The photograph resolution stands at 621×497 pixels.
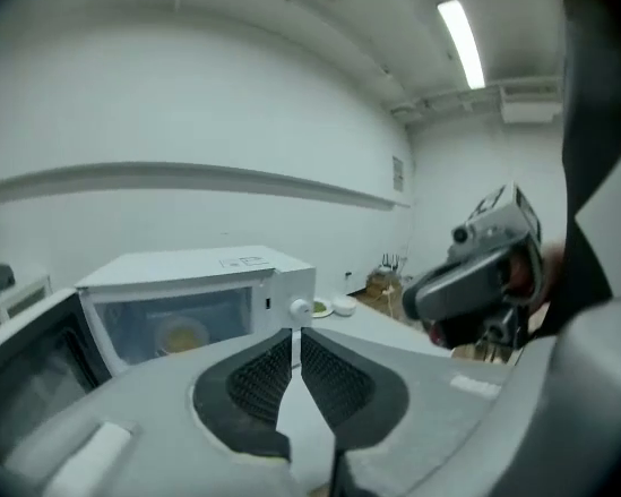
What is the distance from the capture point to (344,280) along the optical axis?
2.33 m

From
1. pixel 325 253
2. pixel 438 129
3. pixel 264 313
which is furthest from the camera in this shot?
pixel 438 129

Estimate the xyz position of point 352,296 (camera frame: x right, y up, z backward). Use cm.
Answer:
(64.1, -72.6, -253.2)

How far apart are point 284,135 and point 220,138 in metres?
0.56

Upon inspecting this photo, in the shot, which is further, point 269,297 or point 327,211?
point 327,211

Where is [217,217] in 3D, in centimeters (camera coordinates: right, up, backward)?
(-73.7, 24.4, -123.9)

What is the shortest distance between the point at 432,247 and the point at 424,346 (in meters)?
3.25

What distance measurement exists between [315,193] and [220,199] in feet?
3.20

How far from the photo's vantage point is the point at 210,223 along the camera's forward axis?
1.21m

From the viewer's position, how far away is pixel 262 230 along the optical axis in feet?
4.91

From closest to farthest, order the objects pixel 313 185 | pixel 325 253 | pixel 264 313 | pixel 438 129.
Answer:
pixel 264 313
pixel 313 185
pixel 325 253
pixel 438 129

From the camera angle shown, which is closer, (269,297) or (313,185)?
(269,297)

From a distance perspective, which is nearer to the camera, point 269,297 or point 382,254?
point 269,297

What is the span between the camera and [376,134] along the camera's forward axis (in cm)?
216.2

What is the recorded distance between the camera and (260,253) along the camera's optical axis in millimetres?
445

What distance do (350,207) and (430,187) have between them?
2.08 m

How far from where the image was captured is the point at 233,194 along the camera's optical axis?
4.200 feet

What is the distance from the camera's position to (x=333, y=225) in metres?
2.03

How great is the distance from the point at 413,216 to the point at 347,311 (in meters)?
3.40

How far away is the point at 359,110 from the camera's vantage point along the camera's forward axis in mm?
1880

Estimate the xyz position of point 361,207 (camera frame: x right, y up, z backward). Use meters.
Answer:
(0.712, 0.567, -2.305)

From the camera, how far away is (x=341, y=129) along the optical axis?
1.72 meters

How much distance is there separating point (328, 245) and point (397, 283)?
1577mm
